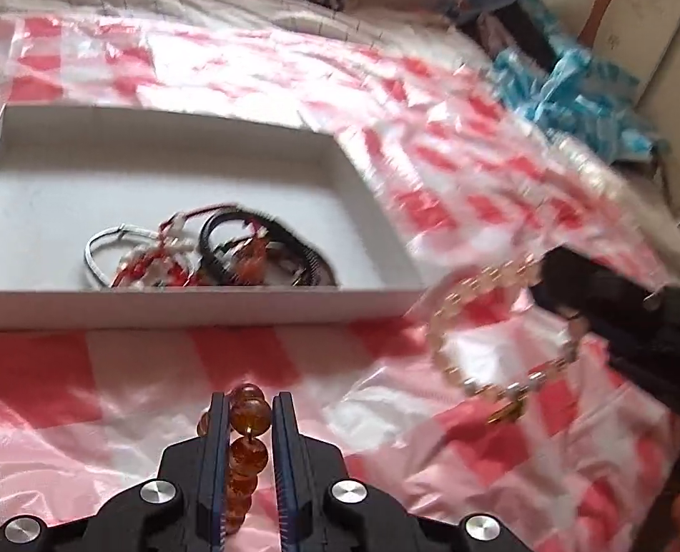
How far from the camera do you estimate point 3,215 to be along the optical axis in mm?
221

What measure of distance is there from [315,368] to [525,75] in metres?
1.206

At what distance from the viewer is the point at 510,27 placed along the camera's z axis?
49.98 inches

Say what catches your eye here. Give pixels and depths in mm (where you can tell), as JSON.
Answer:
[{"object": "amber bead bracelet", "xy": [247, 444]}, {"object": "white tray", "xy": [175, 309], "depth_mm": 219}]

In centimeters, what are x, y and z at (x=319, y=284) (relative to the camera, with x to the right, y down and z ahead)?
(-1.4, 0.6, 30.1)

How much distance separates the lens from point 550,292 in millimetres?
131

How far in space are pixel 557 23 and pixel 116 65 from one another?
1.452 metres

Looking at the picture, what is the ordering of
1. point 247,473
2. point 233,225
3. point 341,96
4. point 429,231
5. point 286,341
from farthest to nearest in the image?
1. point 341,96
2. point 429,231
3. point 233,225
4. point 286,341
5. point 247,473

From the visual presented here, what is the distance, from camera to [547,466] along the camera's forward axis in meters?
0.252

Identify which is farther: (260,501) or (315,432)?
(315,432)

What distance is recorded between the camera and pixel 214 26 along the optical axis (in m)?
0.648

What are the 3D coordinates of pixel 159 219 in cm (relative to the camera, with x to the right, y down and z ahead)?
(-12.2, -4.0, 28.1)

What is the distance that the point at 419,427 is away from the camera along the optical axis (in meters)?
0.237

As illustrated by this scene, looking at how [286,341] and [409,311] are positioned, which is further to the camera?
[409,311]

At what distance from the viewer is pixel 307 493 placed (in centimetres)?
8.0

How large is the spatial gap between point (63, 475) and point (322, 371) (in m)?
0.157

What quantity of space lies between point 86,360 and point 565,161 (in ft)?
3.231

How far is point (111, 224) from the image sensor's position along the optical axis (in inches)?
10.20
